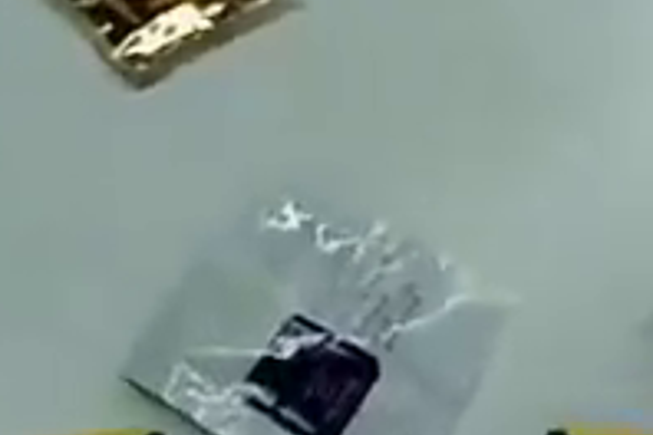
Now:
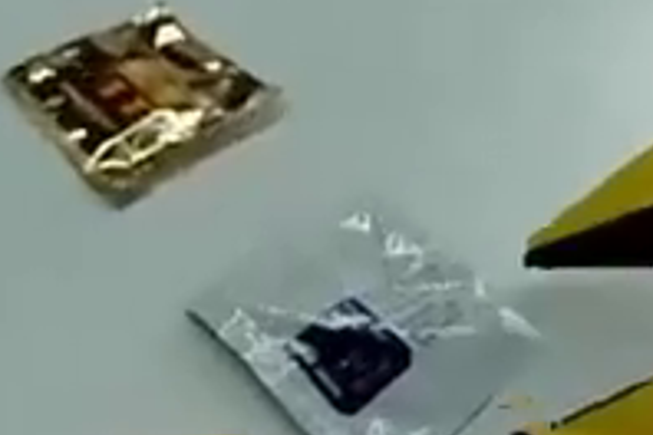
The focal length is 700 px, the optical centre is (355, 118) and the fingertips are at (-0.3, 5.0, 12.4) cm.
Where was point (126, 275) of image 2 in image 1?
[145, 167]
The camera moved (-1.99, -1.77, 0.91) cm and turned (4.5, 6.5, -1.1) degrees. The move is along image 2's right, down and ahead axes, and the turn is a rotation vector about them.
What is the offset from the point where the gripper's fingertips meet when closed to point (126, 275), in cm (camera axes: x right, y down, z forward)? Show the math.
Match in image 1: (145, 167)
Lens distortion: significant, but it mostly cancels in the depth
Without the rotation = (145, 167) rotated by (-4.5, -6.5, 1.1) degrees = (51, 221)
Parallax in x = 51 - 126 = -75 px
Pixels from centre = 51 - 355 = -304 px
Depth = (focal length * move right - pixels from centre * move ahead) / parallax = (700 * (-1.99) - (-304) * 0.91) / (-75) = (-1393 - (-276.64)) / (-75) = -1116.36 / (-75) = 14.9 cm
Right of the camera ~ -5.1 cm
Down from the camera ~ 3.5 cm
From the fingertips = (right, down, depth) - fingertips = (-5.1, 3.5, 14.9) - (-0.3, 5.0, 12.4) = (-4.8, -1.5, 2.5) cm
Is that point where the fingertips would close? no
